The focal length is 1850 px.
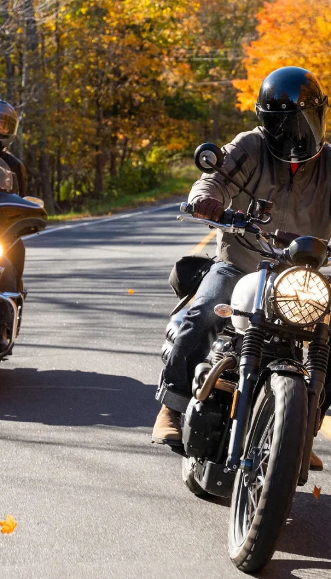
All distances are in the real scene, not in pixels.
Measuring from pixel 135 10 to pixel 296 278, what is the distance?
2906 inches

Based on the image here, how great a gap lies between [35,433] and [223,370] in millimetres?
3490

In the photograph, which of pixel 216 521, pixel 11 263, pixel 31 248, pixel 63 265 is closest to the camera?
pixel 216 521

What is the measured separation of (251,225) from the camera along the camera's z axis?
7348mm

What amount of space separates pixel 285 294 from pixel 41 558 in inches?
55.8

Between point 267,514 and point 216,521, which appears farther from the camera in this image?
point 216,521

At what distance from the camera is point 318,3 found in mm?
70437

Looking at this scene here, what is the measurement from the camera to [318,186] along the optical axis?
8.89m

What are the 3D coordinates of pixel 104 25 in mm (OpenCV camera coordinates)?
(-2631, -11351, 79500)

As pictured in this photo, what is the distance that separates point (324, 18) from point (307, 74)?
63.8m

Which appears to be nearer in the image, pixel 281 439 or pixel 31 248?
pixel 281 439

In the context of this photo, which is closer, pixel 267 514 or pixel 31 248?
pixel 267 514

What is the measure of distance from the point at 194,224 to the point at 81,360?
30390 mm

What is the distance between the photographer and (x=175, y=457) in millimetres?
9961

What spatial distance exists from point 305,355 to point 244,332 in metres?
8.12

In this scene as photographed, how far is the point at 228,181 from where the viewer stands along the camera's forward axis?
8.59 meters

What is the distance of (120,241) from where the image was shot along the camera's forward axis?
1390 inches

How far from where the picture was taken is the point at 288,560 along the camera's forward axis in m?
7.25

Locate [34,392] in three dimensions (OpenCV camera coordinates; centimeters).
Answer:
(-90, 71, 1274)

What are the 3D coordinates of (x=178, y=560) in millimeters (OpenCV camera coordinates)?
(49, 1045, 7129)

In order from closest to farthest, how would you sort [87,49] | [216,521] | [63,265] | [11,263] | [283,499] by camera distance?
[283,499]
[216,521]
[11,263]
[63,265]
[87,49]

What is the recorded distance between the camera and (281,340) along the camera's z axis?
718 centimetres

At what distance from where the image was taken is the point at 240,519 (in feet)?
23.9
